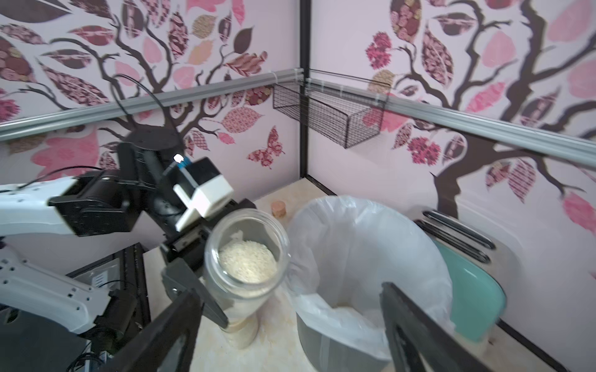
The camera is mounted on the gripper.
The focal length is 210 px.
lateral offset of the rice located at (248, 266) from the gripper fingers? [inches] Roughly 1.9 inches left for the rice located at (248, 266).
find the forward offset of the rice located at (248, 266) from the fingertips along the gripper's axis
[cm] The rice located at (248, 266) is 10.2 centimetres ahead.
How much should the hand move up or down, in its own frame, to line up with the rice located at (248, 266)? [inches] In gripper coordinates, the vertical correction needed to align with the rice located at (248, 266) is 3.7 inches down.
